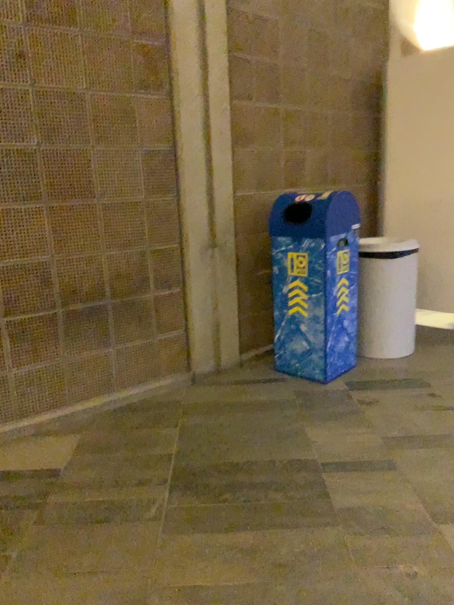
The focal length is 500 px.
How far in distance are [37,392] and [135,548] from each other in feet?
3.64

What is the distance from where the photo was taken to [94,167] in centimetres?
244

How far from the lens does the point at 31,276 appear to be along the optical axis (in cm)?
233

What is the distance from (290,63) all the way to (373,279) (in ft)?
4.73

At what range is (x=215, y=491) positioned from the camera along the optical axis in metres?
1.87

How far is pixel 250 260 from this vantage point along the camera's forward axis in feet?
10.2

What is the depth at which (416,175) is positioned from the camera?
362 centimetres

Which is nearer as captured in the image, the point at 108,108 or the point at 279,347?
the point at 108,108

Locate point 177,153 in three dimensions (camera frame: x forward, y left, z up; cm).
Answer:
(269, 26, 76)

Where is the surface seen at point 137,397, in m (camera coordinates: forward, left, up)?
(2.73, 0.48, -0.55)

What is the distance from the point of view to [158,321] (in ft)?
9.11

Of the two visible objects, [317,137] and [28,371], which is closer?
[28,371]

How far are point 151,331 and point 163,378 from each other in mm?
292

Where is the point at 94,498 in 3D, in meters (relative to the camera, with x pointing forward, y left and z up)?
(1.87, 0.49, -0.75)

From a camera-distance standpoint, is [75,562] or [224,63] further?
[224,63]

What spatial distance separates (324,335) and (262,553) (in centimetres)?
146

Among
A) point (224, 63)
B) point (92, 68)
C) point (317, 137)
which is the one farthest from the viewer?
point (317, 137)

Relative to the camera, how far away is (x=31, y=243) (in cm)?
231

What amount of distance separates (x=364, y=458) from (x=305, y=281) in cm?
106

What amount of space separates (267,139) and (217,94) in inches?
19.0

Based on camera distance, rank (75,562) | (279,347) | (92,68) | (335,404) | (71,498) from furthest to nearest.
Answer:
(279,347), (335,404), (92,68), (71,498), (75,562)

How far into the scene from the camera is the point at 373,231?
4066 mm

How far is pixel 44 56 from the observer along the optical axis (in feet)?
7.31
